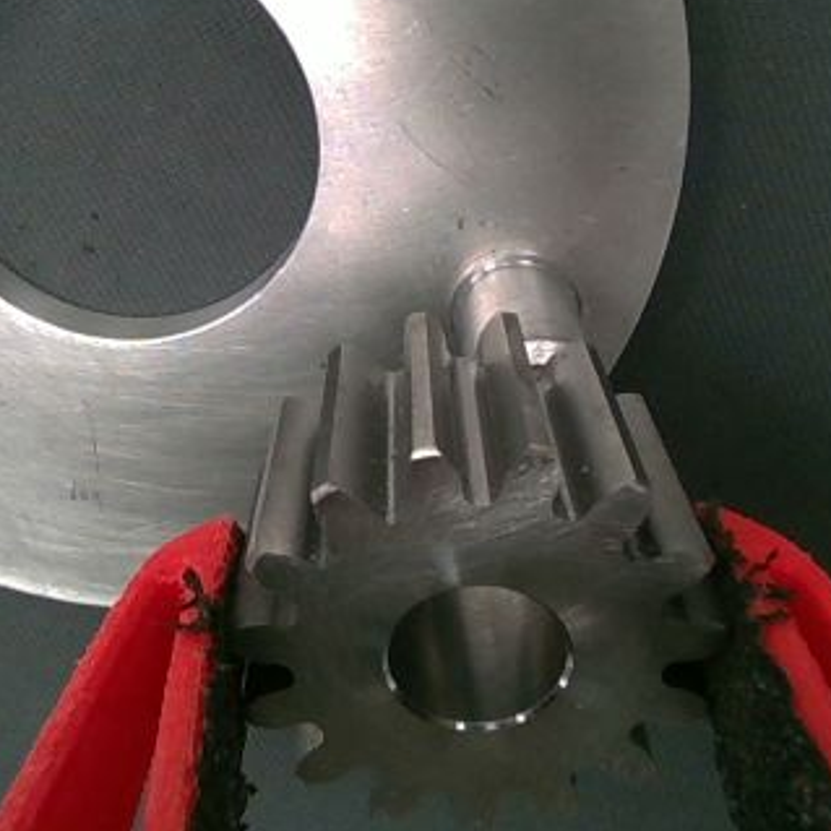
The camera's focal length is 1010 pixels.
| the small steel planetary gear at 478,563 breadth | 3.9 cm |
